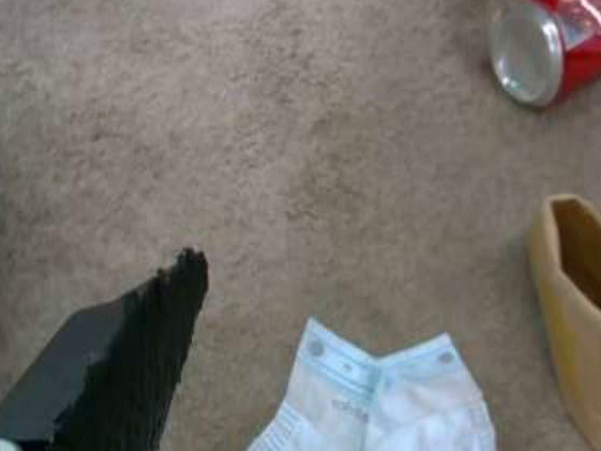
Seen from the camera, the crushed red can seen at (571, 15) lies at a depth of 0.311 m.
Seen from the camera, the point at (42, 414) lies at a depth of 0.079 m.
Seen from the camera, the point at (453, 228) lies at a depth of 0.290 m.
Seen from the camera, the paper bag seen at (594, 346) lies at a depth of 0.181 m.
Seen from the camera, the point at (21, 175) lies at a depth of 0.330 m.
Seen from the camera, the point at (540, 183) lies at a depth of 0.303 m.
